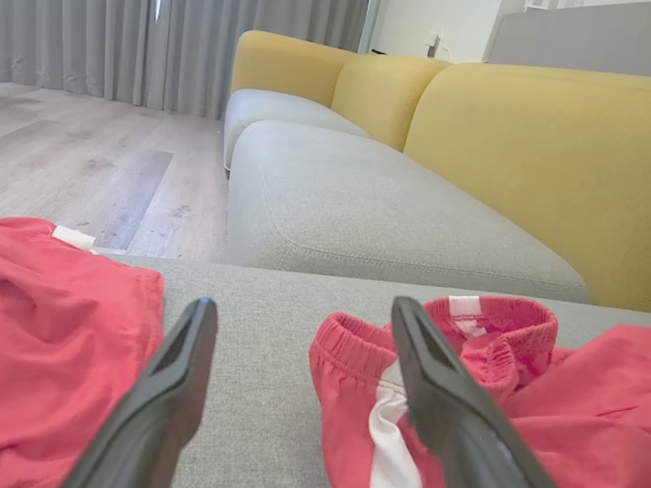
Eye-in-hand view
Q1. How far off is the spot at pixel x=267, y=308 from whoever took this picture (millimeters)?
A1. That's 338 mm.

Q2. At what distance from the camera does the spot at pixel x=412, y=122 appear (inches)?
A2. Maybe 66.2 in.

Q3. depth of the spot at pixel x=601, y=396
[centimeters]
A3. It's 25.0 cm away.

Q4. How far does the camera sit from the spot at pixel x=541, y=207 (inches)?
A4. The depth is 37.4 in.

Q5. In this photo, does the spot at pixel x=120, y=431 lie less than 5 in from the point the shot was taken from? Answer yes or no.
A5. Yes.

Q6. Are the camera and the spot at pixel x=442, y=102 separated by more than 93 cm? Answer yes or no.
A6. Yes.

